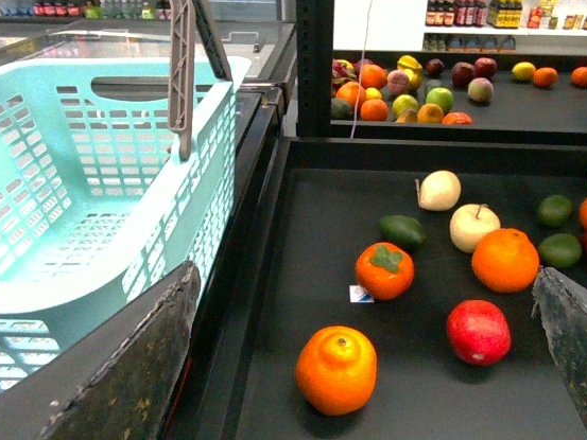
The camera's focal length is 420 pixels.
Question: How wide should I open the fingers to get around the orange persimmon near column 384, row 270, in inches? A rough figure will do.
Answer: around 3 inches

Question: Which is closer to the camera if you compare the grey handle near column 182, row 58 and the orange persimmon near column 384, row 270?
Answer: the grey handle

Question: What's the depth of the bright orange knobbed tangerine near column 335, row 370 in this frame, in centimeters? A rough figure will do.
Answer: around 45 centimeters

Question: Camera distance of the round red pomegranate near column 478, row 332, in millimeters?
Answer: around 517 millimeters

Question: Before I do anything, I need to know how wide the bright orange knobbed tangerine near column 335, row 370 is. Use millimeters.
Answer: around 92 millimeters

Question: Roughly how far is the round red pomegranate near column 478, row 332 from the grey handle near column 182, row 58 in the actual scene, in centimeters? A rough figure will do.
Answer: around 45 centimeters

